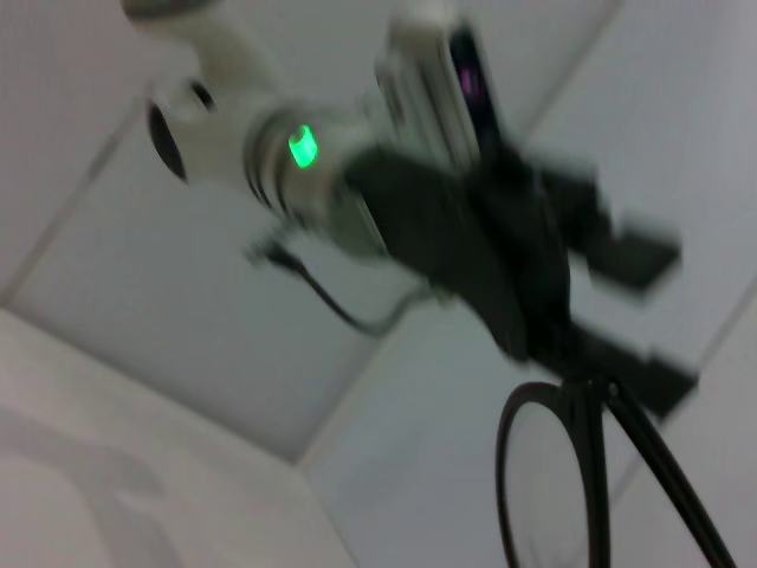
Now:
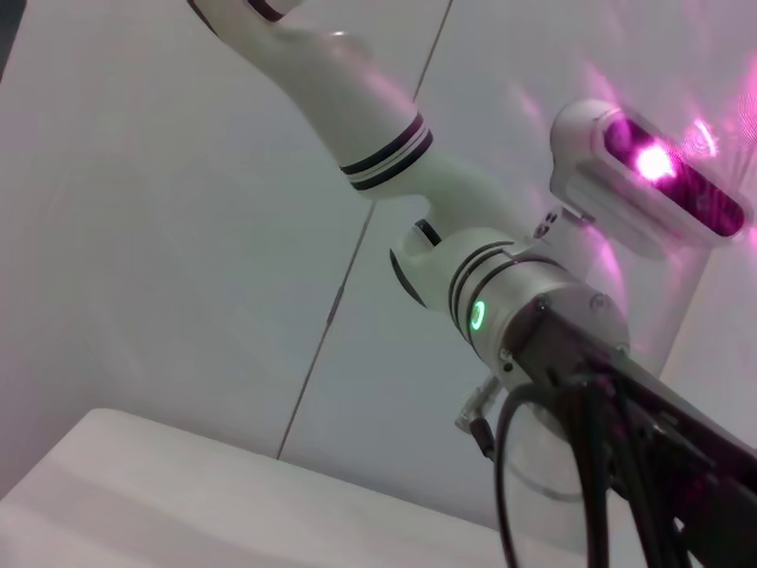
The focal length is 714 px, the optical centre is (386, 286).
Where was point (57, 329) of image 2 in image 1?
out of view
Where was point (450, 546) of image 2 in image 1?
[148, 411]
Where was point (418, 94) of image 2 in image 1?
out of view
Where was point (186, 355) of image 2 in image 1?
out of view
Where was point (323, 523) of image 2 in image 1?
[12, 362]
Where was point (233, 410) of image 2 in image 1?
out of view
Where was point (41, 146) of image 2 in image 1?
out of view
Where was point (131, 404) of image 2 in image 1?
out of view
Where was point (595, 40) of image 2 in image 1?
out of view
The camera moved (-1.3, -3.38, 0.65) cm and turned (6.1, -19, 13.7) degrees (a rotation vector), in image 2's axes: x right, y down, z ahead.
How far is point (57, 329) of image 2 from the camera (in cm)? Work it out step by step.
In image 1: out of view, so can't triangulate
Depth ≈ 70.4 cm
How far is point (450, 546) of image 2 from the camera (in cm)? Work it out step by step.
In image 1: (148, 411)
Lens distortion: small
With the camera's turn undone = (148, 411) rotated by (-6.1, 19, -13.7) degrees = (432, 508)
Shift in y = 508 − 546 = -38 px
Pixels from centre = 508 − 286 = 222 px
Depth = (focal length × move down − pixels from centre × move ahead) ÷ shift = (714 × (-3.38) − 222 × 0.65) ÷ (-38) = (-2413.32 − 144.3) ÷ (-38) = -2557.62 ÷ (-38) = 67.3 cm
